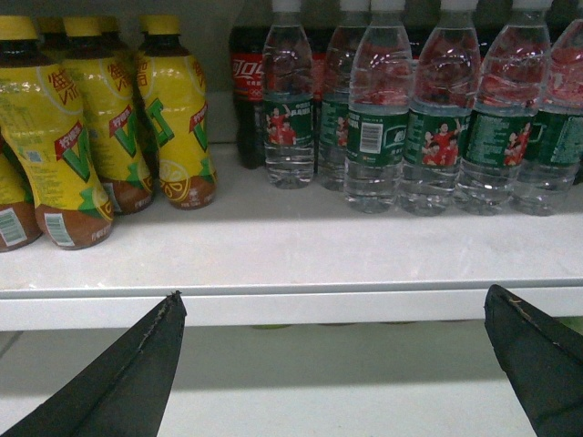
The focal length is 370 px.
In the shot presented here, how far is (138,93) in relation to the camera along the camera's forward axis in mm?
399

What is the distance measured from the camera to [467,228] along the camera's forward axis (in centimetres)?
40.2

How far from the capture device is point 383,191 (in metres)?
0.420

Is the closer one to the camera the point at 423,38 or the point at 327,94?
the point at 423,38

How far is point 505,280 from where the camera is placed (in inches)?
12.95

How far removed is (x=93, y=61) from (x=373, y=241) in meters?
0.329

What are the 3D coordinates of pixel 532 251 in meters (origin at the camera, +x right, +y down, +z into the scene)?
(0.235, 0.022, 0.363)

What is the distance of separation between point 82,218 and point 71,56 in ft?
0.515

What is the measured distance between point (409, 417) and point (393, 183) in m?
0.315

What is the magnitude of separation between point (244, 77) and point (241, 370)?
1.377 feet

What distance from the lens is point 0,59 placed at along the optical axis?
283 millimetres

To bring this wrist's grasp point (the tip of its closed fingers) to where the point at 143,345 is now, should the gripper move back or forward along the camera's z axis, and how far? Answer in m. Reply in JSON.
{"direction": "back", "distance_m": 0.024}

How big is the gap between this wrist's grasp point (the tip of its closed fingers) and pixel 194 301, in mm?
245

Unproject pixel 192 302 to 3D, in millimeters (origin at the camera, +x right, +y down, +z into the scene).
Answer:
(-92, 64, 320)

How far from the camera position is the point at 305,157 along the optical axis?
0.476 m

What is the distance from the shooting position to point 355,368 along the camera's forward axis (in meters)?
0.554

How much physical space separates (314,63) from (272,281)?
0.889 feet

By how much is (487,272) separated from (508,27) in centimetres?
23.7

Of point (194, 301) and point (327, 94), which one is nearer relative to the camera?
point (194, 301)

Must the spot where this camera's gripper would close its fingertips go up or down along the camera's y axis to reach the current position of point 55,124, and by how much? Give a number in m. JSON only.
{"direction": "up", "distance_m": 0.112}

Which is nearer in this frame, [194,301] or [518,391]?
[518,391]

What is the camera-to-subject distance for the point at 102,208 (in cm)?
36.7

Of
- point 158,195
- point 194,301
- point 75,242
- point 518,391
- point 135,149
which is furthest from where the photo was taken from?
point 158,195

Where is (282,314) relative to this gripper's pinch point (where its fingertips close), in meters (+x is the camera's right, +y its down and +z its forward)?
(-0.023, 0.053, 0.225)

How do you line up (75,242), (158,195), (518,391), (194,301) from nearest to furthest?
1. (518,391)
2. (194,301)
3. (75,242)
4. (158,195)

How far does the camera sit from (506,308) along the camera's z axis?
0.297 feet

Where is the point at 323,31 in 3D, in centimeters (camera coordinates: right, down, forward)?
(3.1, -24.1, 44.0)
